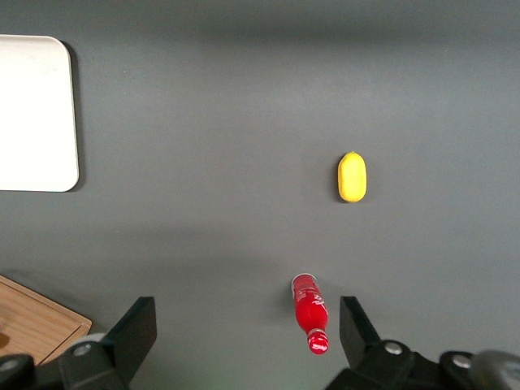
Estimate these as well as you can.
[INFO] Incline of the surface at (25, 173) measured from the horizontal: 0 degrees
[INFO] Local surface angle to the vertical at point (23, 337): 9 degrees
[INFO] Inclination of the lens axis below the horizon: 81 degrees
